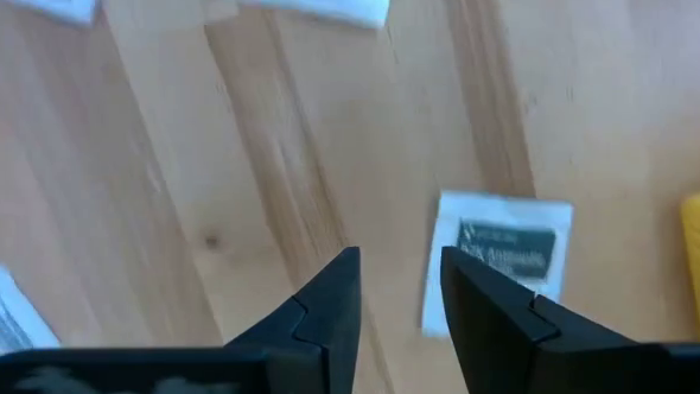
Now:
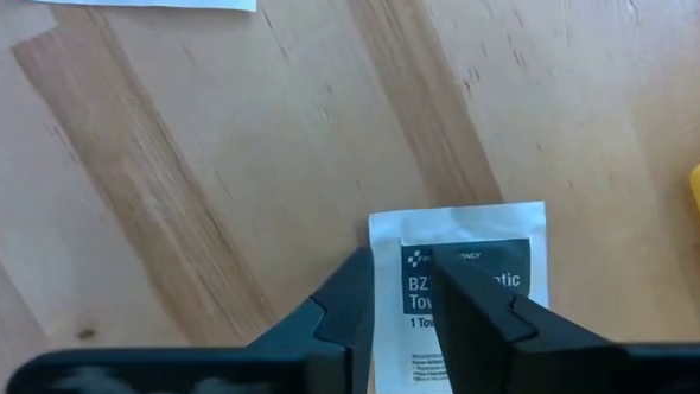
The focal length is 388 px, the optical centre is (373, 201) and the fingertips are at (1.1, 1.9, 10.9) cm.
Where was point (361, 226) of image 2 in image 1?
[433, 202]
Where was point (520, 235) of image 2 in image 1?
[550, 228]
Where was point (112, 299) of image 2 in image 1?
[238, 220]
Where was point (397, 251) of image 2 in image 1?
[457, 225]
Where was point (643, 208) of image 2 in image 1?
[642, 222]
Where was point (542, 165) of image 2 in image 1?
[572, 178]
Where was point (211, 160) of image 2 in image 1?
[329, 131]
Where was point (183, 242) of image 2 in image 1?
[296, 190]
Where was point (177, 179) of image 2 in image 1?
[301, 141]
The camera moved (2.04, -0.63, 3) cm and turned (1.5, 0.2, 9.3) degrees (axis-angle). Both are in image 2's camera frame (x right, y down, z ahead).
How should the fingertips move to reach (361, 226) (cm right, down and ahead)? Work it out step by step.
Match in image 1: (433, 202)
Lens distortion: small
Without the rotation = (433, 202) rotated by (-1.5, -0.2, -9.3) degrees = (432, 203)
Disparity in x = 432 - 361 = 71 px
Pixels from centre = 432 - 373 = 59 px
Depth = (focal length × move right - pixels from centre × move ahead) / disparity = (388 × 2.04 - 59 × 3) / 71 = (791.52 - 177) / 71 = 614.52 / 71 = 8.7 cm
Right of the camera = (x - centre x) × depth / focal length = (361 - 373) × 8.7 / 388 = -0.3 cm
Down from the camera = (y - centre y) × depth / focal length = (226 - 201) × 8.7 / 388 = 0.6 cm
From the fingertips = (right, down, depth) - fingertips = (-0.3, 0.6, 8.7) - (1.1, 1.9, 10.9) = (-1.4, -1.3, -2.2) cm
Between the fingers? no
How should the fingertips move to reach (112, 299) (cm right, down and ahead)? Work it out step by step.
Match in image 1: (238, 220)
Lens distortion: small
Without the rotation = (238, 220) rotated by (-1.5, -0.2, -9.3) degrees = (242, 252)
Disparity in x = 242 - 112 = 130 px
Pixels from centre = 242 - 373 = -131 px
Depth = (focal length × move right - pixels from centre × move ahead) / disparity = (388 × 2.04 - (-131) × 3) / 130 = (791.52 - (-393)) / 130 = 1184.52 / 130 = 9.1 cm
Right of the camera = (x - centre x) × depth / focal length = (112 - 373) × 9.1 / 388 = -6.1 cm
Down from the camera = (y - centre y) × depth / focal length = (299 - 201) × 9.1 / 388 = 2.3 cm
From the fingertips = (right, down, depth) - fingertips = (-6.1, 2.3, 9.1) - (1.1, 1.9, 10.9) = (-7.2, 0.4, -1.8) cm
Between the fingers? no
